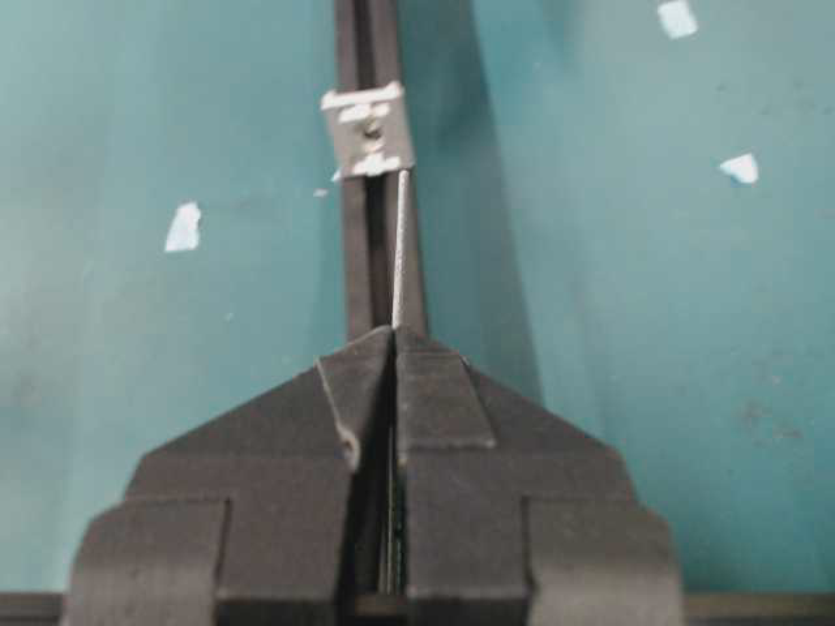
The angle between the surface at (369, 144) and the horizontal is 86 degrees.
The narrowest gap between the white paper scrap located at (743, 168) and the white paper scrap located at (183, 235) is 6.6 inches.
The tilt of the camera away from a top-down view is 33 degrees.
